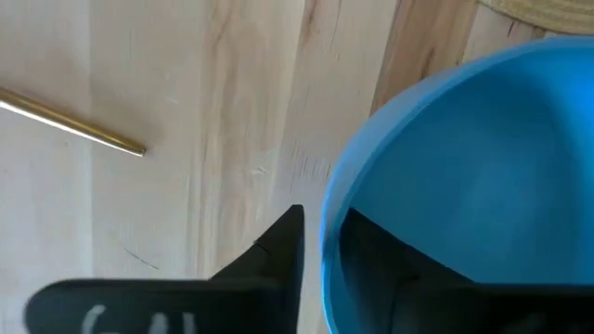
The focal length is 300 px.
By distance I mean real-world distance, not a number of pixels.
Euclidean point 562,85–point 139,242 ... 20 centimetres.
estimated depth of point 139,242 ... 15 centimetres.
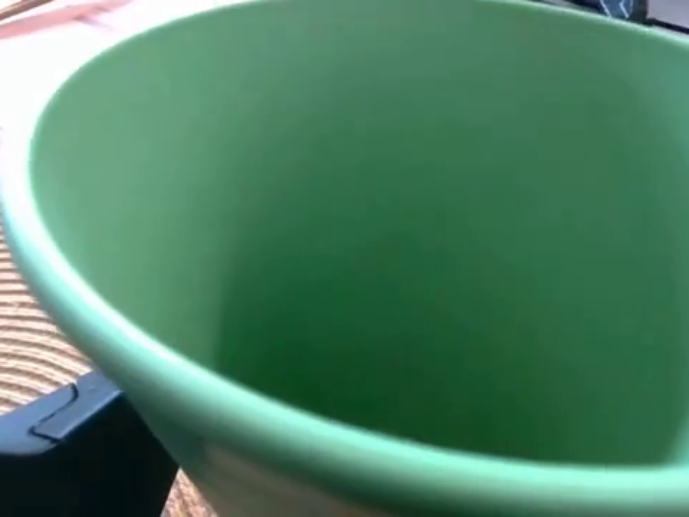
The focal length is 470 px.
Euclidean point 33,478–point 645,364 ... 9 centimetres.
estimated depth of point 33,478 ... 5 centimetres.
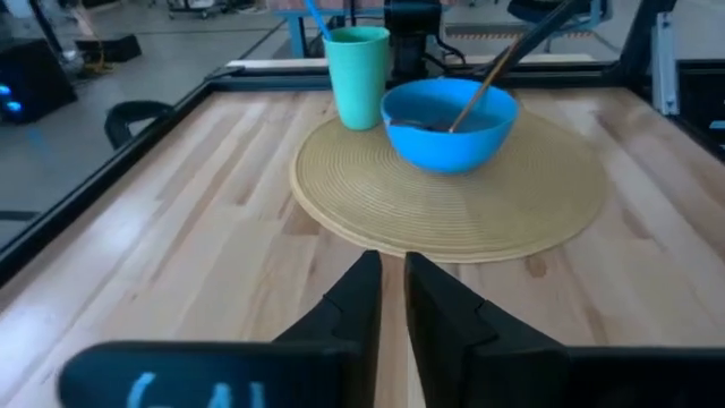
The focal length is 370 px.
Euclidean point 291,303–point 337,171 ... 19 centimetres.
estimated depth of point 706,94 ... 59 centimetres.
